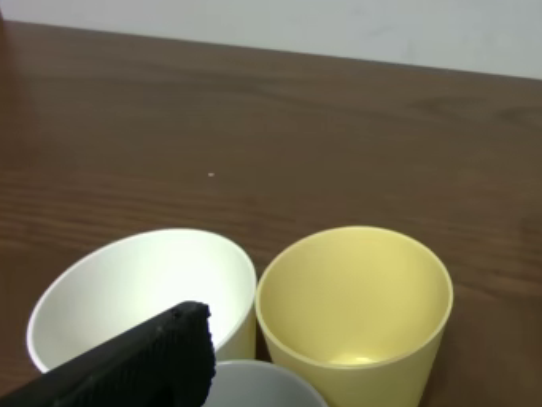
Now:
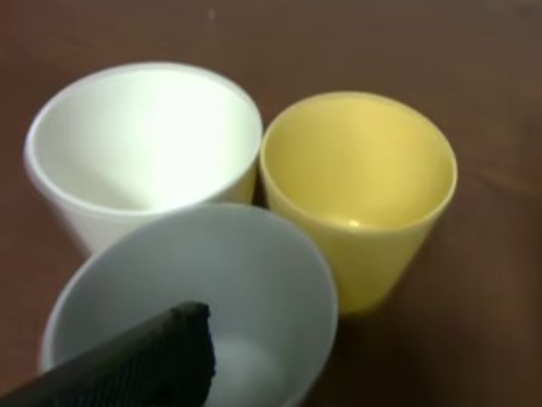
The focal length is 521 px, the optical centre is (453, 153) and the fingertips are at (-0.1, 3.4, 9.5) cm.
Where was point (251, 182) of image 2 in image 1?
[251, 334]
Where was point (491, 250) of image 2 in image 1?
[509, 363]
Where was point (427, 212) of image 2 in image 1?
[429, 334]
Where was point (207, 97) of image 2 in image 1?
[200, 255]
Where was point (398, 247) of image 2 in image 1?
[405, 378]
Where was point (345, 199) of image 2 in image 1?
[346, 336]
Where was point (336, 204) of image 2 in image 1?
[337, 343]
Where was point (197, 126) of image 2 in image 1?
[194, 286]
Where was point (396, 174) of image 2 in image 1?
[394, 300]
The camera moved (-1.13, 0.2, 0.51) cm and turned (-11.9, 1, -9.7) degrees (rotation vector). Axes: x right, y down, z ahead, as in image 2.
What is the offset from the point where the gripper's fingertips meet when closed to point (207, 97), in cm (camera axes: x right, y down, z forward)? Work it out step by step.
In image 1: (200, 255)
Lens distortion: small
Without the rotation = (200, 255) rotated by (11.9, -1, 9.7) degrees = (187, 102)
Parallax in x = 187 - 207 = -20 px
Pixels from centre = 187 - 453 = -266 px
Depth = (focal length * move right - pixels from centre * move ahead) / parallax = (521 * (-1.13) - (-266) * 0.51) / (-20) = (-588.73 - (-135.66)) / (-20) = -453.07 / (-20) = 22.7 cm
Right of the camera = (x - centre x) * depth / focal length = (207 - 453) * 22.7 / 521 = -10.7 cm
Down from the camera = (y - centre y) * depth / focal length = (97 - 153) * 22.7 / 521 = -2.4 cm
From the fingertips = (right, down, depth) - fingertips = (-10.7, -2.4, 22.7) - (-0.1, 3.4, 9.5) = (-10.6, -5.8, 13.2) cm
If I closed now, would that point be between the fingertips? no
